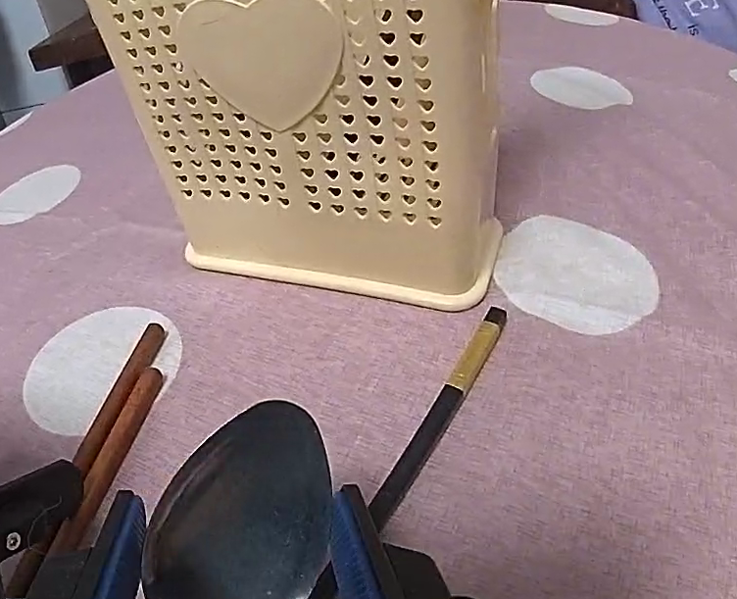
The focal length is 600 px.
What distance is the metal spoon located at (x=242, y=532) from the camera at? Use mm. 112
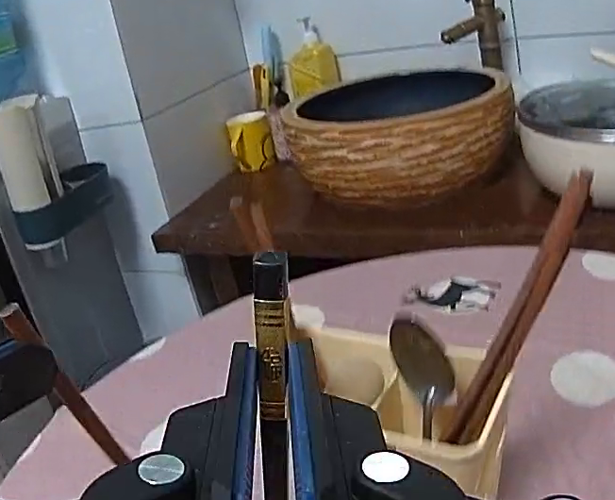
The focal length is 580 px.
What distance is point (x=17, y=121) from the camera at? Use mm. 771
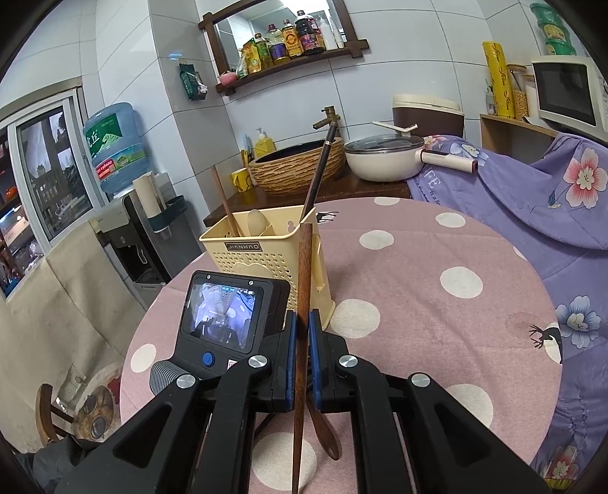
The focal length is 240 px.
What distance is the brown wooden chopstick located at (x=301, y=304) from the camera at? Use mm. 126
